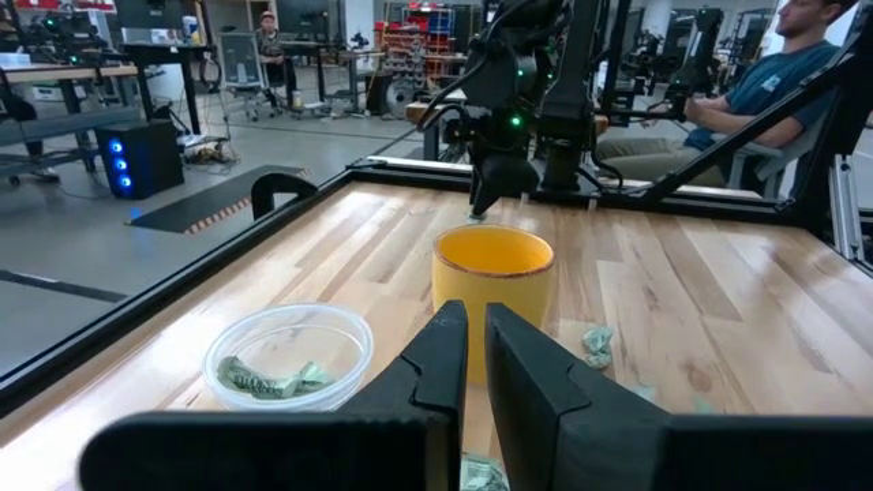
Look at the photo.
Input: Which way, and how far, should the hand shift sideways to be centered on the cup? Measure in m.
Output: Just about 0.030 m to the right.
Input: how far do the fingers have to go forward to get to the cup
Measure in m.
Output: Still 0.227 m.
